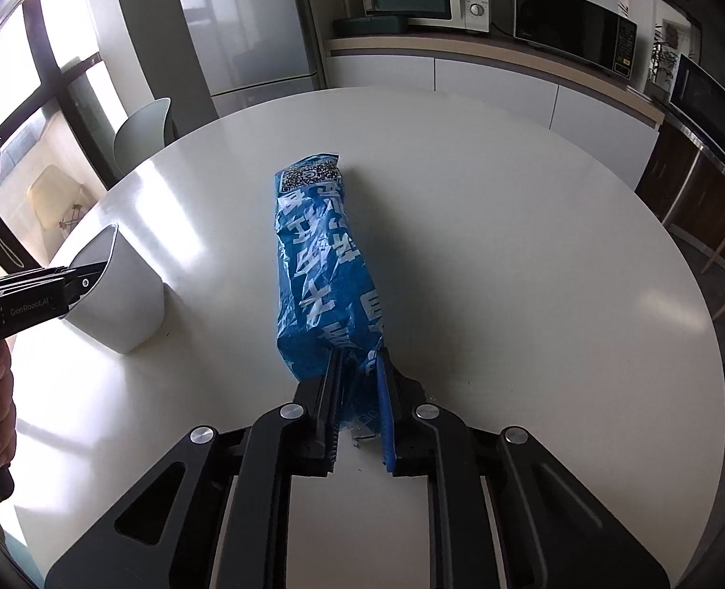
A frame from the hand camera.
Input: Which lies at a shorter distance from the camera: the spot at pixel (233, 226) or the spot at pixel (564, 229)?
Output: the spot at pixel (564, 229)
Input: What's the distance to the spot at pixel (339, 139) from the camera position, in centimetres?
Output: ~25.1 centimetres
Input: For this image, determine the depth of the spot at pixel (139, 272). I need it in centimetres.
Output: ~13.6 centimetres
